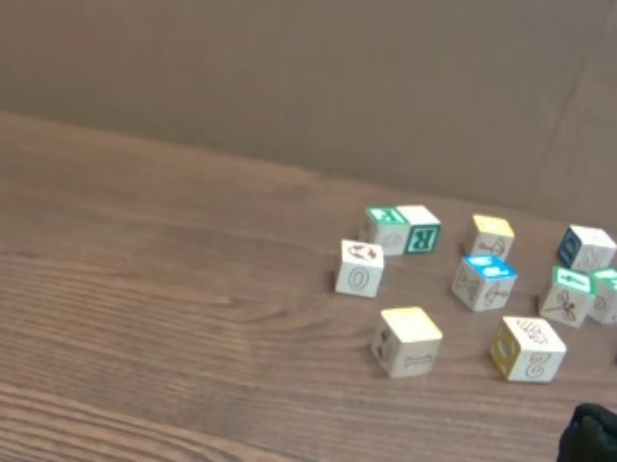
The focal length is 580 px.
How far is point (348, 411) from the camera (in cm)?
33.1
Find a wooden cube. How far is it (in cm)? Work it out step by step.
Position in the image: (407, 338)
Endpoints: (371, 342), (439, 342)
Apparent size = 439 - 371 = 68 px
True size ≈ 4.1 cm
Depth = focal length · true size / apparent size = 580 · 4.1 / 68 = 35.0 cm
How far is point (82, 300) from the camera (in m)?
0.387
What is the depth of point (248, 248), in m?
0.469
